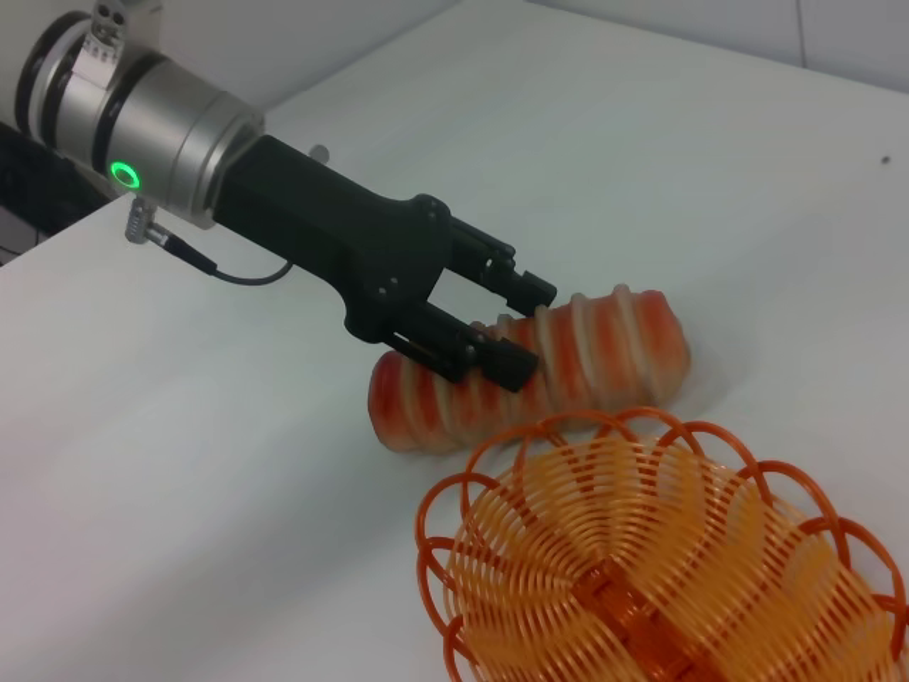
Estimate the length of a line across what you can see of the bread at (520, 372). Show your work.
True span ~ 14.9 cm
Endpoints: (368, 408), (685, 335)
Span in pixels = sqrt((685 - 368)**2 + (408 - 335)**2) = 325 px
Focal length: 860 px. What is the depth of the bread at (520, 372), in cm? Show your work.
Distance = focal length * true span / span in pixels = 860 * 14.9 / 325 = 39.4 cm
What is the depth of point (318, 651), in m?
0.348
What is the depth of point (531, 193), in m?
0.548
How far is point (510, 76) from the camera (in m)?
0.691
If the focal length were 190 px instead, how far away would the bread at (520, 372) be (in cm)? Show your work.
Distance = focal length * true span / span in pixels = 190 * 14.9 / 325 = 8.7 cm
